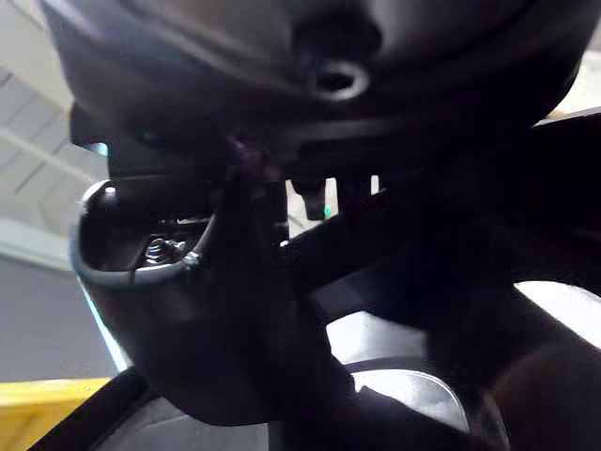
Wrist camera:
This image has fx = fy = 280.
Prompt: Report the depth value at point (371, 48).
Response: Roughly 0.047 m.

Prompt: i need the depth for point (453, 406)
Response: Roughly 0.083 m.

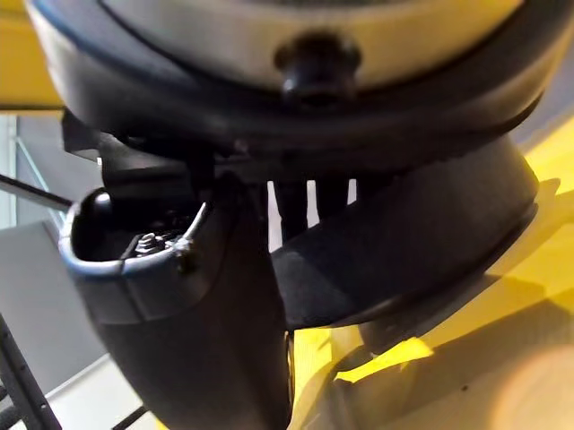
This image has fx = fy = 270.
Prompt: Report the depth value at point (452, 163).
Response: Roughly 0.085 m.

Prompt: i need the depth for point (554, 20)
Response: Roughly 0.051 m.

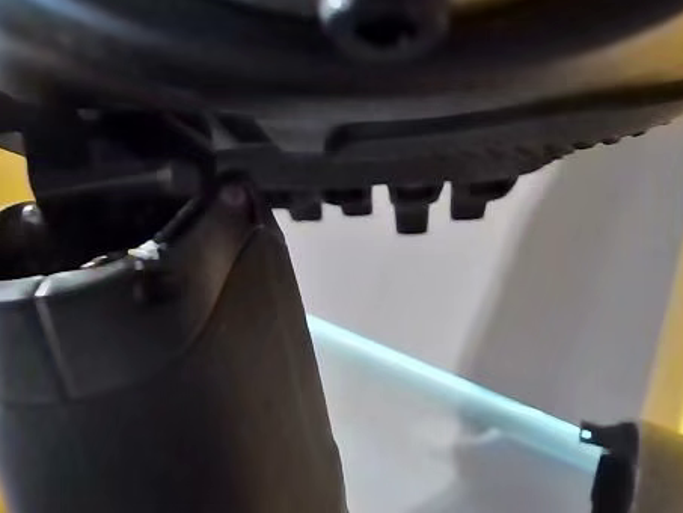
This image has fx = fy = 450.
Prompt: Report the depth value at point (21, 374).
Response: Roughly 0.061 m.

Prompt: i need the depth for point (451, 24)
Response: Roughly 0.056 m.

